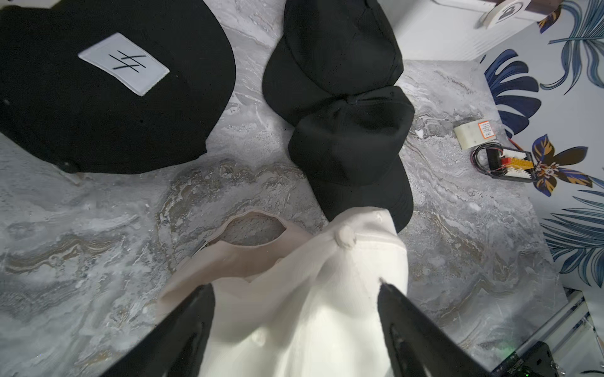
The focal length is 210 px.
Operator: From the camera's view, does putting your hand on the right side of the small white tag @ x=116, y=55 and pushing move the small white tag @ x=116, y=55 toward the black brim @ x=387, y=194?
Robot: no
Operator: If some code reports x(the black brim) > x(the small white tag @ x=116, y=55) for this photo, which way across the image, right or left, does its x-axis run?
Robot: right
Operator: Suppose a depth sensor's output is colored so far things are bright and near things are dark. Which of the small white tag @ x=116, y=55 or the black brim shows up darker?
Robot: the small white tag
